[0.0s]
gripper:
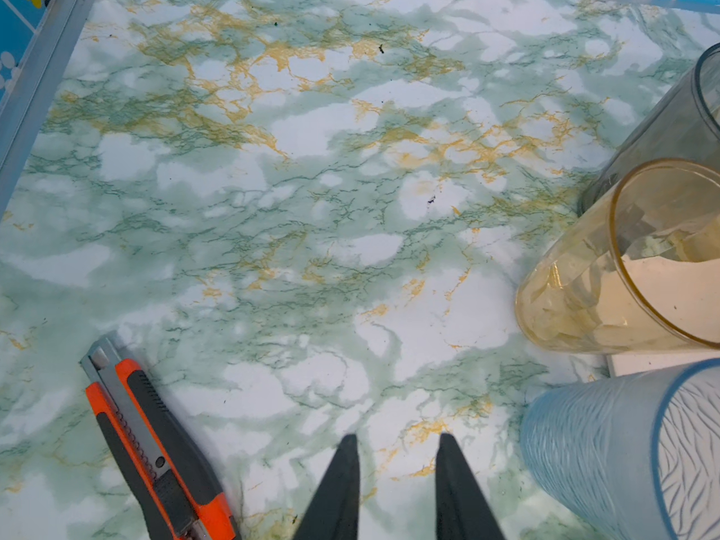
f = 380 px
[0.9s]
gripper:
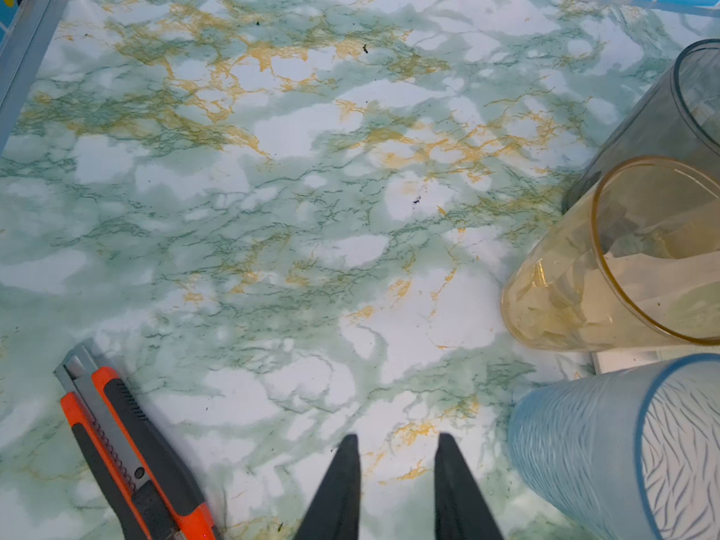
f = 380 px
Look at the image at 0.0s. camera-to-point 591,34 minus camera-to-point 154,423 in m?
0.111 m.
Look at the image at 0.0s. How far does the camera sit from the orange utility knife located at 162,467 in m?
0.249 m.
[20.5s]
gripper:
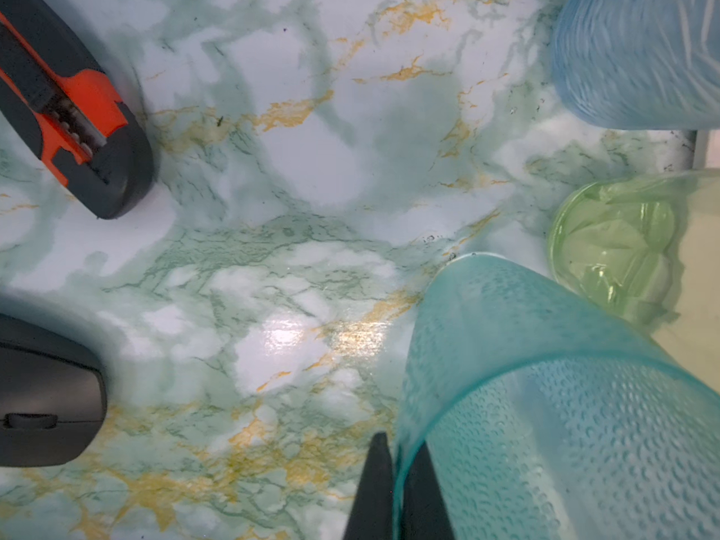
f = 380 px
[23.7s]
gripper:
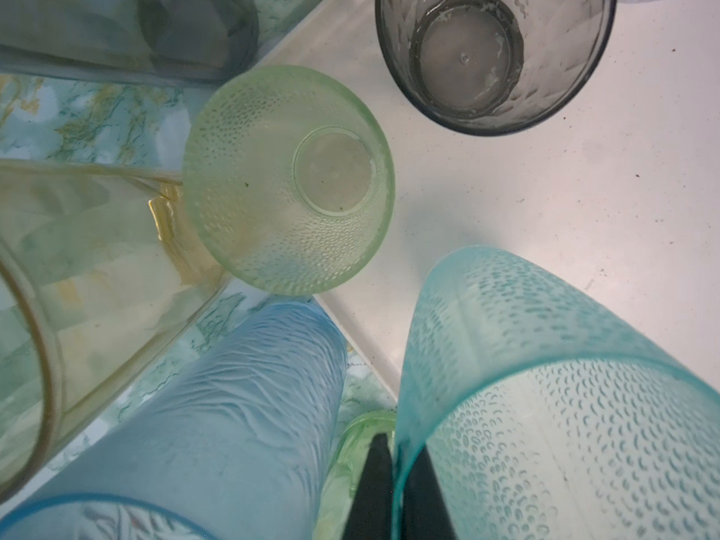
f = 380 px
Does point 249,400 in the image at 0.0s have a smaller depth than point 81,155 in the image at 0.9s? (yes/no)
Yes.
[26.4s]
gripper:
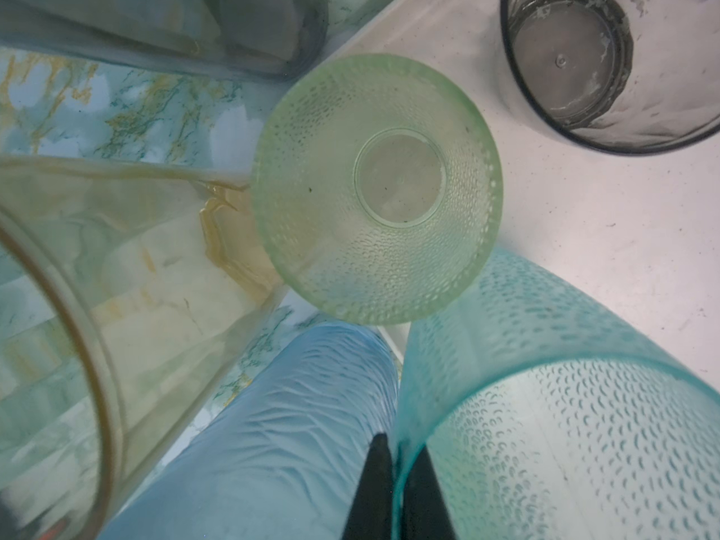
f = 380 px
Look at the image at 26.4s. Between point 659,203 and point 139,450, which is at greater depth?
Point 659,203.
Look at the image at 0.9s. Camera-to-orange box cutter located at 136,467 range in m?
0.245 m.
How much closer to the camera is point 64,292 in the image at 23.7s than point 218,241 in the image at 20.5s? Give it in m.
0.089 m.
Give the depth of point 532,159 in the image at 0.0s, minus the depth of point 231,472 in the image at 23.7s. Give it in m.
0.209 m.
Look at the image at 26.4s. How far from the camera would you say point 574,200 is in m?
0.168 m.
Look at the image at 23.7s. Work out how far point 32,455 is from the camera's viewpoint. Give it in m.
0.099 m.
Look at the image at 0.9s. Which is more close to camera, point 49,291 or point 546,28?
Point 49,291.
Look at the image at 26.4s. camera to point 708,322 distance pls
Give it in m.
0.170 m.
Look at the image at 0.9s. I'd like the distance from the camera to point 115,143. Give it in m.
0.314 m.
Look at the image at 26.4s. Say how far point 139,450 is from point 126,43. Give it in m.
0.079 m.
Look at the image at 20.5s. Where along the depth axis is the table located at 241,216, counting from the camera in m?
0.182 m.
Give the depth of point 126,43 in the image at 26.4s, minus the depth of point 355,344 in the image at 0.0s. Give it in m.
-0.195 m.
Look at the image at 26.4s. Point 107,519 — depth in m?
0.079 m.
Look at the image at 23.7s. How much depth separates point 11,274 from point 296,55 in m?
0.102 m.
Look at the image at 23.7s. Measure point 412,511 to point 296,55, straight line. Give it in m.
0.189 m.
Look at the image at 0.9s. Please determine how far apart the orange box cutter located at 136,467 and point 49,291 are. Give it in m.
0.129 m.
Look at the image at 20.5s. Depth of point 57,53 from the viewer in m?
0.152 m.
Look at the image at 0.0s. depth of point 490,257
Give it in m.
0.296 m.
